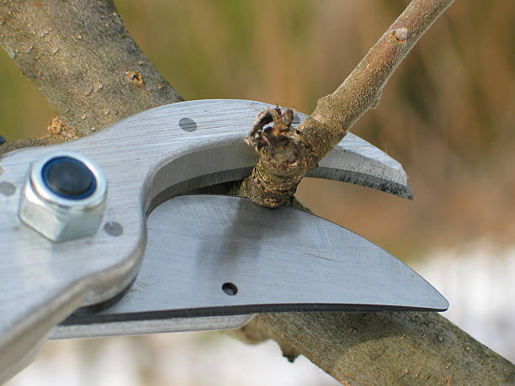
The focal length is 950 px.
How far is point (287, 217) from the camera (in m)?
0.194
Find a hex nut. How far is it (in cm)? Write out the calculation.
Pixel: (61, 207)
Edge pixels: (21, 197), (104, 208)
Apparent size = √((104 - 21)² + (208 - 197)²) = 84 px
Actual size ≈ 1.4 cm
Depth = focal length × actual size / apparent size = 950 × 1.4 / 84 = 15.8 cm
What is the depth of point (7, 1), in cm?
22.4
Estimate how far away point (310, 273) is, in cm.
18.6
